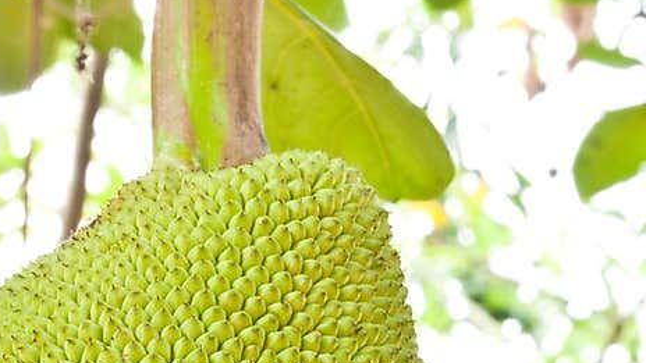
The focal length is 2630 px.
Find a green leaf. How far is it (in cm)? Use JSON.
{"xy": [344, 107], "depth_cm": 109.8}
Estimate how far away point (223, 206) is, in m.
0.890
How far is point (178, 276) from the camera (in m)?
0.863
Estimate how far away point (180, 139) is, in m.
0.954
